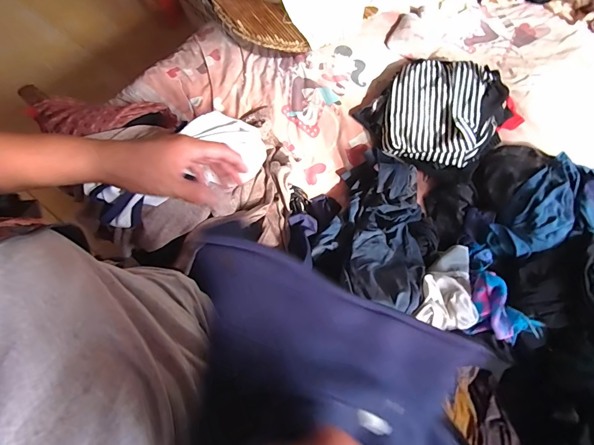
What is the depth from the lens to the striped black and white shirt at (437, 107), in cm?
93.9
